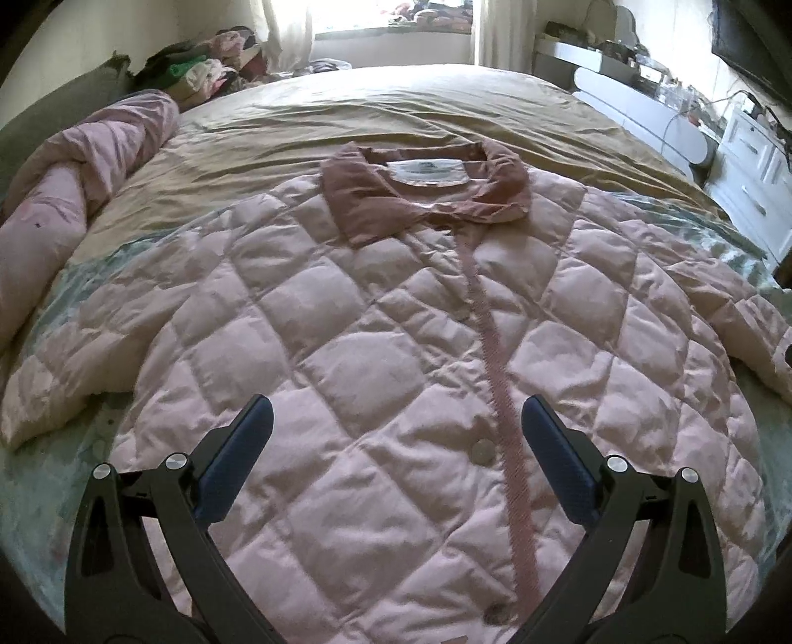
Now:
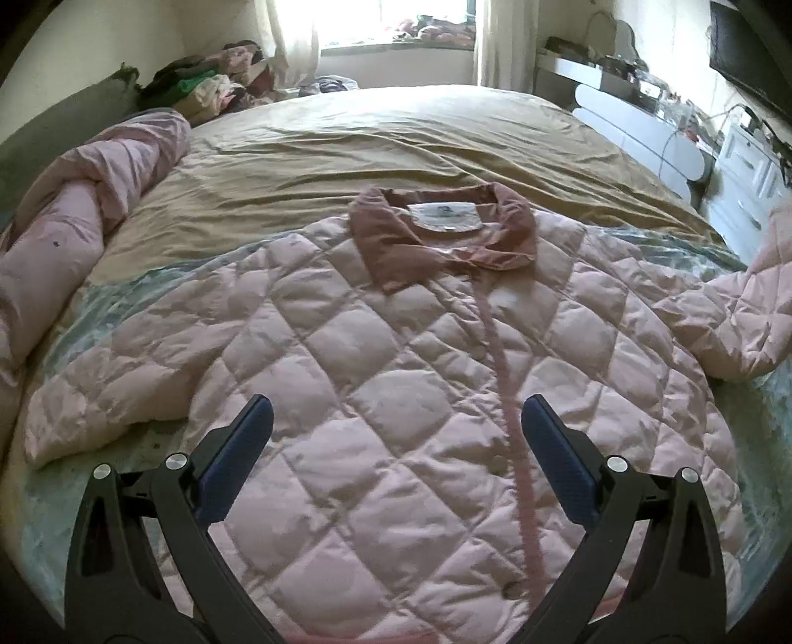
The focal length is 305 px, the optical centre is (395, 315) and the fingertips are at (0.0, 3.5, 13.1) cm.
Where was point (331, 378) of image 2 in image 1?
[284, 342]
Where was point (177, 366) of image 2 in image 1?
[128, 332]
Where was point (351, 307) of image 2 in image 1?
[314, 264]
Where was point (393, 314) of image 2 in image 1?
[360, 269]
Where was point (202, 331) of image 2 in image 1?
[158, 296]
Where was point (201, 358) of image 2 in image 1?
[150, 323]
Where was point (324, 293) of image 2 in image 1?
[287, 250]
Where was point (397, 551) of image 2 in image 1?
[345, 559]
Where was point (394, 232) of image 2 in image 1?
[368, 184]
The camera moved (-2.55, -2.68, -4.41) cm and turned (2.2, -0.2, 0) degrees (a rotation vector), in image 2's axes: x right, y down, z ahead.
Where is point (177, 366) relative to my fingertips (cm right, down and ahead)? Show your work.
Same point in image 1: (128, 332)
Lens distortion: too large to triangulate
Depth ≈ 23.6 cm
Right of the camera ≈ -21.0 cm
Down from the camera ≈ 5.0 cm
Offset = (right, down, depth) - fingertips = (-21.0, 5.0, 23.6) - (0.0, 3.5, 13.1) = (-21.0, 1.5, 10.5) cm
Is that point where the fingertips would close? no
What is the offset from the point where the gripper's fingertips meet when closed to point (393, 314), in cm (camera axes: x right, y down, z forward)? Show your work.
Same point in image 1: (360, 269)
Lens distortion: small
With the camera's turn undone = (360, 269) rotated by (-2.2, 0.2, 0) degrees = (361, 281)
Shift in y = 281 - 314 = -33 px
Pixels from centre = 281 - 315 = -34 px
Depth = (focal length · move down - pixels from centre · move ahead) / shift = (305 · (-2.68) - (-34) · (-4.41)) / (-33) = (-817.4 - 149.94) / (-33) = -967.34 / (-33) = 29.3 cm
Right of the camera = (x - centre x) · depth / focal length = (393 - 395) · 29.3 / 305 = -0.2 cm
Down from the camera = (y - centre y) · depth / focal length = (314 - 315) · 29.3 / 305 = -0.1 cm
Offset = (right, down, depth) - fingertips = (-0.2, -0.1, 29.3) - (0.0, 3.5, 13.1) = (-0.2, -3.6, 16.2) cm
Is that point where the fingertips would close? no
